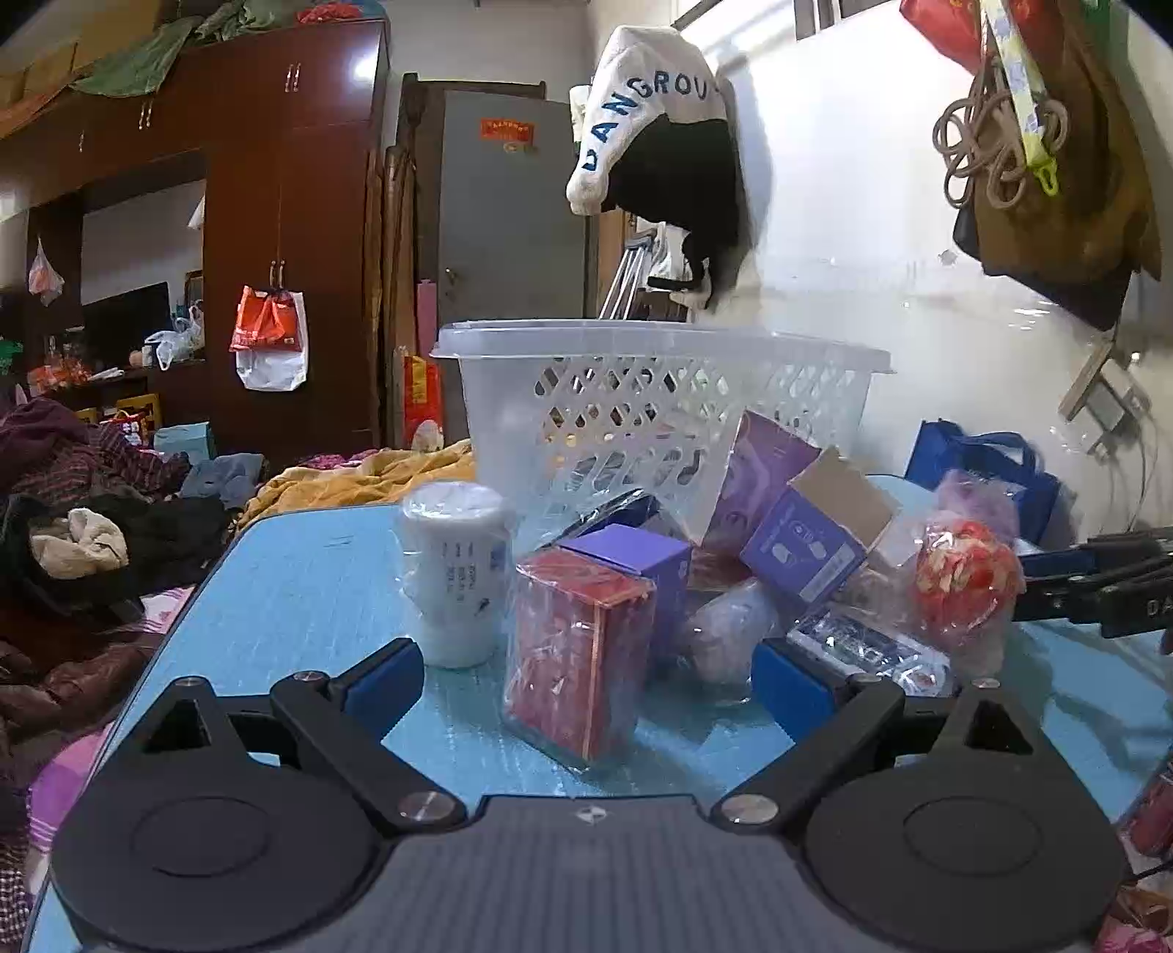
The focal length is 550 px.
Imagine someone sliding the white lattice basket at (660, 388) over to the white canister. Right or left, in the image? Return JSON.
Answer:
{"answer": "left"}
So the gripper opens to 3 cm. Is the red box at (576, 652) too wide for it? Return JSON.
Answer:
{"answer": true}
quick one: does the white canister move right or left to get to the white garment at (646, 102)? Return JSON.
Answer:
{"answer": "right"}
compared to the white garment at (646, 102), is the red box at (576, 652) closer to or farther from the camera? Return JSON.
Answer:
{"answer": "closer"}
